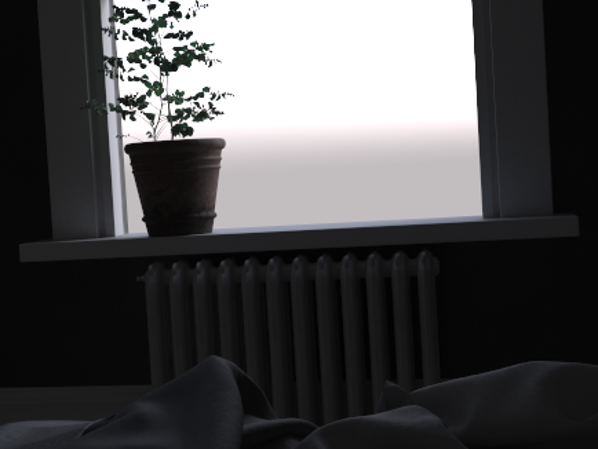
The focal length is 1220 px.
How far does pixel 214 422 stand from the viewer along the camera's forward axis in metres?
1.69

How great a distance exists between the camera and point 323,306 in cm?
419

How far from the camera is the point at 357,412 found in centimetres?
420

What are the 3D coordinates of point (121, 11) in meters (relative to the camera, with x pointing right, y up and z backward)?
(-0.63, 0.75, -4.30)

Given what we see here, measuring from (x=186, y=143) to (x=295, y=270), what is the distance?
59cm

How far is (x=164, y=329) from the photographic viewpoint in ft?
14.4

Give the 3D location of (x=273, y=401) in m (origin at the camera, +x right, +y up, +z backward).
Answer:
(-0.09, -0.62, -4.25)

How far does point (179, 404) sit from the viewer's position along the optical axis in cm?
182

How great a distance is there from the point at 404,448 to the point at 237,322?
270 cm

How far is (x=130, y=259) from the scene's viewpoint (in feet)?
15.4

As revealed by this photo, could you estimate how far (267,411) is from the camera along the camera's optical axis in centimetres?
210

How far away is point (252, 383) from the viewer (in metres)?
2.10

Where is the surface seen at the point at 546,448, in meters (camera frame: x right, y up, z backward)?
(0.34, -0.31, -1.74)

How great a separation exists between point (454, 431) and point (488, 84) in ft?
8.95

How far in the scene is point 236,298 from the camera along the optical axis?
14.5ft
